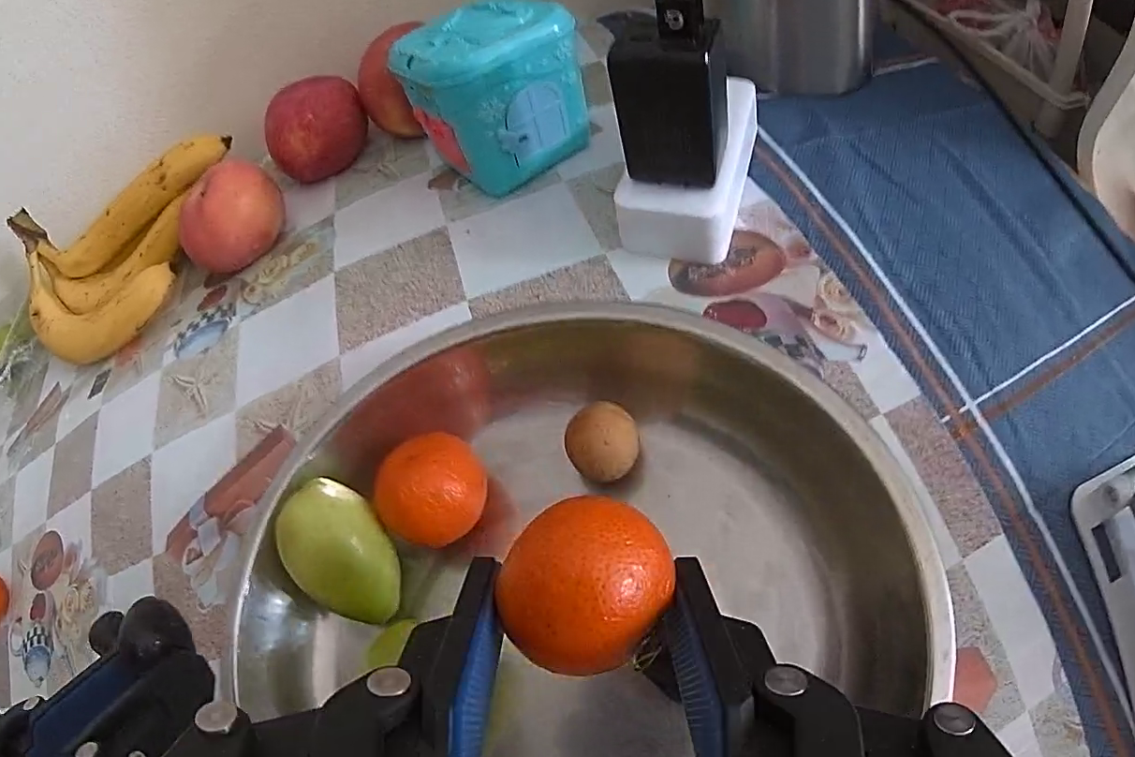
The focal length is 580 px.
Q1. Starting at the steel kettle at (x=776, y=4) in the picture, which direction, left or right, leads horizontally to the orange at (x=589, y=575)?
A1. left

Q2. In a mirror-image copy of this photo, is the steel kettle at (x=776, y=4) to the left or right of the orange at (x=589, y=575)?
A2. left

